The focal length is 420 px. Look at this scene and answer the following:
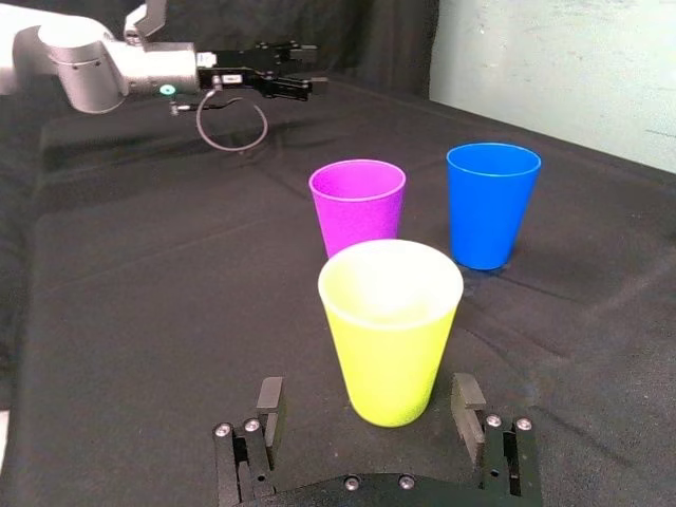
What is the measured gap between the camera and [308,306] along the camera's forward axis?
299 mm

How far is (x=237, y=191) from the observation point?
460 millimetres

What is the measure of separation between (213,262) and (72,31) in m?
0.303

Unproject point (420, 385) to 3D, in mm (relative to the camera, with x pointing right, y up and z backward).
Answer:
(37, -59, -195)

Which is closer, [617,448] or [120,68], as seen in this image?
[617,448]

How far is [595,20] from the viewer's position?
0.694 meters

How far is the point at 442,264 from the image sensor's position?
0.196 meters

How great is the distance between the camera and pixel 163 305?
12.09 inches

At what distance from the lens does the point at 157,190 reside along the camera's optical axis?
474 millimetres

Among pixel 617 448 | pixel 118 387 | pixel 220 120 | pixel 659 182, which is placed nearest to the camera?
pixel 617 448

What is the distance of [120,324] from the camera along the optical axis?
0.962 feet

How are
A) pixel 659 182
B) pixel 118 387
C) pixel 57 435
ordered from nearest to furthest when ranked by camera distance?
pixel 57 435 → pixel 118 387 → pixel 659 182

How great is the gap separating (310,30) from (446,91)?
1.217ft

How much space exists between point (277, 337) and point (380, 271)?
99 mm

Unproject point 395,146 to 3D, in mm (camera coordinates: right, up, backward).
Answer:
(70, 150, -547)

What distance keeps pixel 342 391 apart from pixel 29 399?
0.186m

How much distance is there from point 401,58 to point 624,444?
37.28 inches

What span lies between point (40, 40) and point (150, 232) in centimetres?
23.9

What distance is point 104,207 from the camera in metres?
0.448

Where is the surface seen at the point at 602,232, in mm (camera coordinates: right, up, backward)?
(224, 24, -356)

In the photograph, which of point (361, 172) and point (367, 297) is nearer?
point (367, 297)

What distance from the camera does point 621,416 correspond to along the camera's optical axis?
0.215 metres

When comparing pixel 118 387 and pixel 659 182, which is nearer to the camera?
pixel 118 387
